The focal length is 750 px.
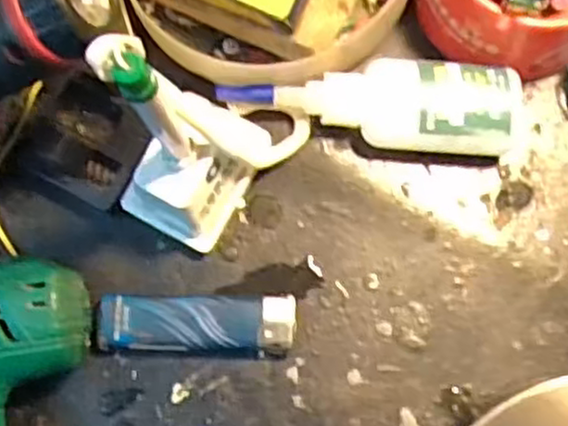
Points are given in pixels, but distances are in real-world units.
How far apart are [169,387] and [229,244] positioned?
0.066 meters

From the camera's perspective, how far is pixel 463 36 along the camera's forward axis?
318 mm

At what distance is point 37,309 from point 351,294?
12.9cm

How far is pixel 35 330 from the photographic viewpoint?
276 millimetres

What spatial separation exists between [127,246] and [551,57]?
0.201m

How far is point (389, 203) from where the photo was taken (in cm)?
33.0

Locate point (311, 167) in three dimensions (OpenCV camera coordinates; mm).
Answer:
(12, -20, 328)

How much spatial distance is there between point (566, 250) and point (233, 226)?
0.144m

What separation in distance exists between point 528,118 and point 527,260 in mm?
65

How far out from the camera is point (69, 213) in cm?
32.7

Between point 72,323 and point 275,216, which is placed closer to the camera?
point 72,323

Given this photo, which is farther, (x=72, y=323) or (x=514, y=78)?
(x=514, y=78)

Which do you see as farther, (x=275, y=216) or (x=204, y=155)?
(x=275, y=216)

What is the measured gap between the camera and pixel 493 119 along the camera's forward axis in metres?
0.312

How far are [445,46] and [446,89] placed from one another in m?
0.032

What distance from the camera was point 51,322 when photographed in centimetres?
27.5

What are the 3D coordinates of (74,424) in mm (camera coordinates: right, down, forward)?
(-89, 90, 314)

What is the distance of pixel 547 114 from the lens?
1.106ft

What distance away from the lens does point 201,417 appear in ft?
1.025

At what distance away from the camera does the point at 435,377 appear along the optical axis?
0.315 meters

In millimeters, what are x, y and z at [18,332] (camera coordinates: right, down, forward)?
(-99, 45, 276)
